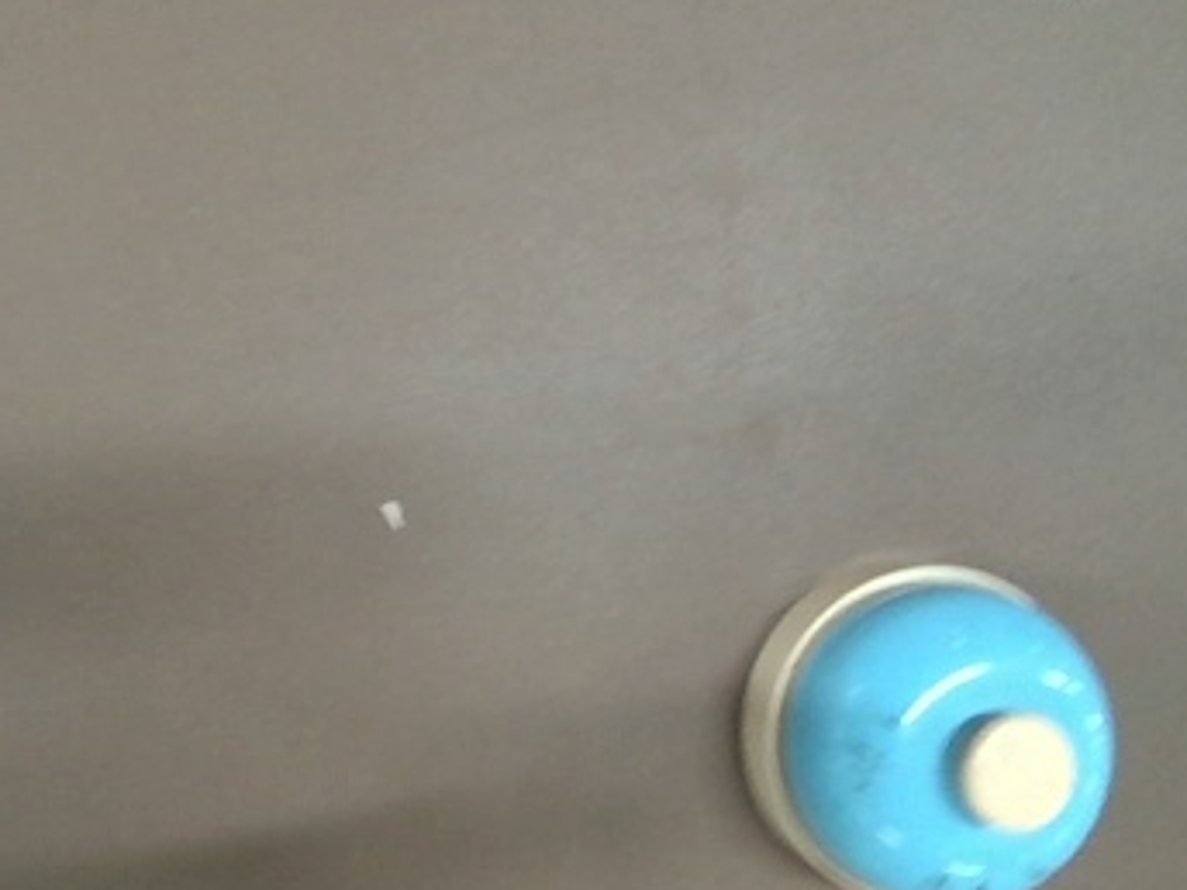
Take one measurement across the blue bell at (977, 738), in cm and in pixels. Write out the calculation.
Actual span ≈ 6.6 cm
Edge pixels: (740, 738), (1116, 738)
Span in the image = 1116 − 740 = 376 px
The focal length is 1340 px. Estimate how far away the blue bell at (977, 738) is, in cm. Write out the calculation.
Depth = focal length × actual span ÷ span in the image = 1340 × 6.6 ÷ 376 = 23.5 cm
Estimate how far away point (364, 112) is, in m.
0.250
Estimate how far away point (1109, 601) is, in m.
0.268
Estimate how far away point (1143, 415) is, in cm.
26.7
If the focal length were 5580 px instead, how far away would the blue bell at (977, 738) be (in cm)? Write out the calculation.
Depth = focal length × actual span ÷ span in the image = 5580 × 6.6 ÷ 376 = 97.9 cm
